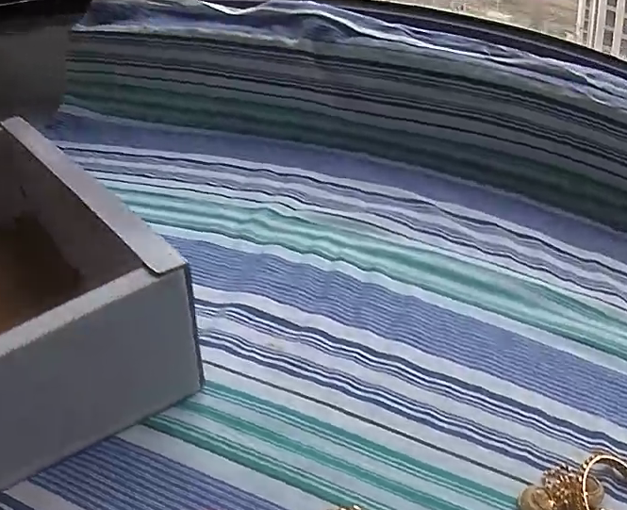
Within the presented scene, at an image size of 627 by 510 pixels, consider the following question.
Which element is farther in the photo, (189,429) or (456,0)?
(456,0)

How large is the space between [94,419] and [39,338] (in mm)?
79

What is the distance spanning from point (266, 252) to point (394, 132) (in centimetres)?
23.0

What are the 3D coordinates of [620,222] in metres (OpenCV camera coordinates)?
(0.334, -0.052, 0.562)

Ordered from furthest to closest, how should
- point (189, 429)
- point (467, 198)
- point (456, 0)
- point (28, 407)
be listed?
point (456, 0), point (467, 198), point (189, 429), point (28, 407)

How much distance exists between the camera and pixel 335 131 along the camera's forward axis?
2.120ft

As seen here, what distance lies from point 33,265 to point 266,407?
0.848 ft

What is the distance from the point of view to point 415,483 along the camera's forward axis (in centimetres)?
32.2

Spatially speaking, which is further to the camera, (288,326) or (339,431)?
(288,326)

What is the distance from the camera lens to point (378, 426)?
13.91 inches

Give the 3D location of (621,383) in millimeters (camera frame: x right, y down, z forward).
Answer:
(243, 80, 395)

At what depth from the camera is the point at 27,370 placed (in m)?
0.269

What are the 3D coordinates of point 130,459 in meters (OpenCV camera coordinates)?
(-0.108, 0.123, 0.321)

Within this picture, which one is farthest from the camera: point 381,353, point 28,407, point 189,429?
point 381,353

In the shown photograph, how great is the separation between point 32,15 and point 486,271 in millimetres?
798

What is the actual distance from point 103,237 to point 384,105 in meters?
0.373

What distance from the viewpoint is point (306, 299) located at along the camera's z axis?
1.467 feet

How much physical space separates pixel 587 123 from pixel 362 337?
1.166 ft

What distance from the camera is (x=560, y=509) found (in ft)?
1.007

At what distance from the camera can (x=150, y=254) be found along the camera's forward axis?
317 mm

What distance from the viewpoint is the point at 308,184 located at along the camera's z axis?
58.4cm

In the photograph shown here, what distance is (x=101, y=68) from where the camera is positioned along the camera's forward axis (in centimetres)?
71.7
